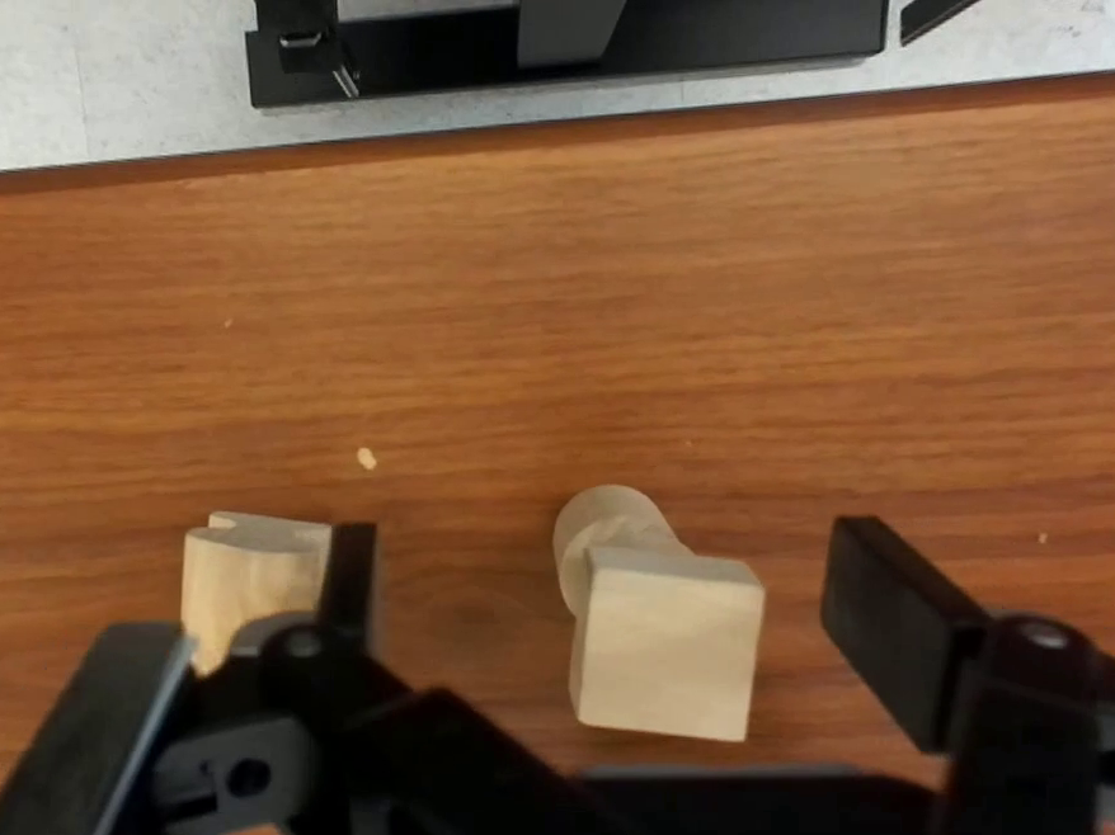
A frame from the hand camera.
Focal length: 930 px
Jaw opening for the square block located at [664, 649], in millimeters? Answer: approximately 33 millimeters
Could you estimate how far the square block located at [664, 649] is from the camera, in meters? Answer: approximately 0.176 meters
